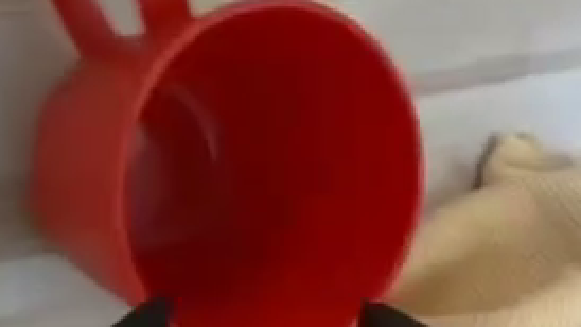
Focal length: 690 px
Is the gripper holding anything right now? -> No, its dark fingertips are at the bottom edge of the view, and nothing is clearly gripped between them.
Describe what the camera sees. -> A red mug lies on its side on a pale surface, with its open end facing the camera and its handle at the upper left. Something tan or beige, possibly fabric, is at the lower right. Two dark gripper tips show at the bottom edge, and the picture is rather blurry.
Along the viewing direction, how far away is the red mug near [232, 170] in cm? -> approximately 24.6 cm
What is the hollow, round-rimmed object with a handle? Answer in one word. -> Mug
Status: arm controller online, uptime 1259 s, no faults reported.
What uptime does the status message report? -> 1259 s
